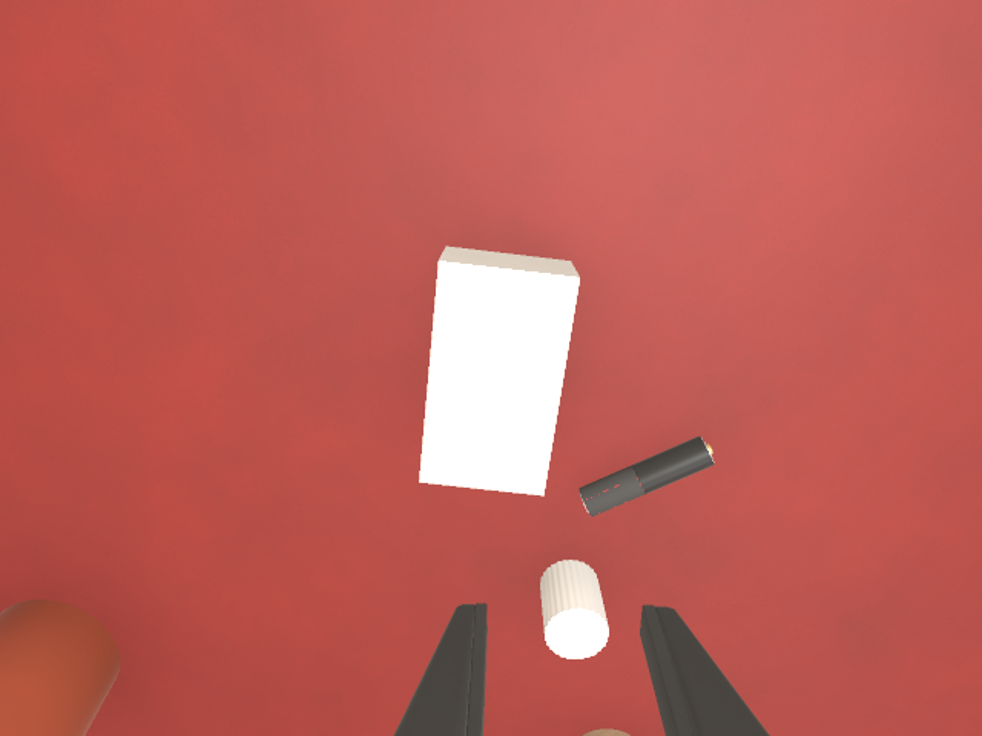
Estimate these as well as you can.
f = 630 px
Q: how far is the battery away from the gripper tips
[inches] Number only.
A: 4.6
Q: how far is the box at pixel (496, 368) away from the gripper tips
[inches] Number only.
A: 3.5
Q: how far is the cap away from the gripper tips
[inches] Number only.
A: 4.6
Q: how far is the spot at pixel (54, 192) away from the gripper tips
[inches] Number only.
A: 7.5
Q: how far is the spot at pixel (247, 83) away from the gripper tips
[inches] Number only.
A: 6.4
Q: how far is the spot at pixel (327, 503) away from the gripper tips
[inches] Number only.
A: 5.7
